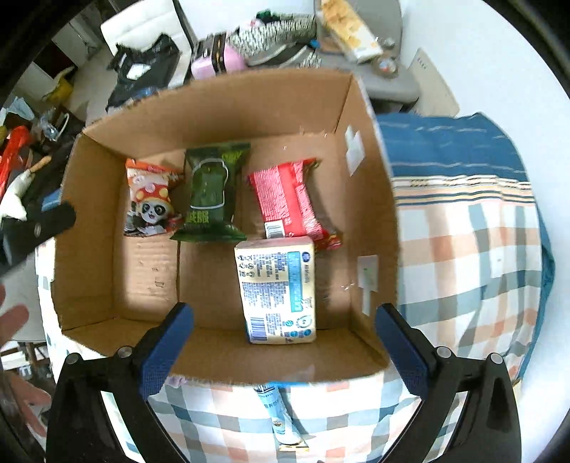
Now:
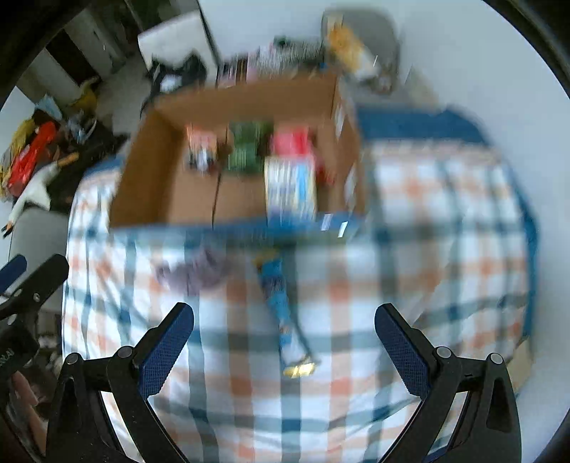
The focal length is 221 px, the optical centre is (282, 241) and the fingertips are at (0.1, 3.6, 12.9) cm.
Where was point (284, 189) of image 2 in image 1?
[268, 292]
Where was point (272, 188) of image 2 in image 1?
[250, 291]
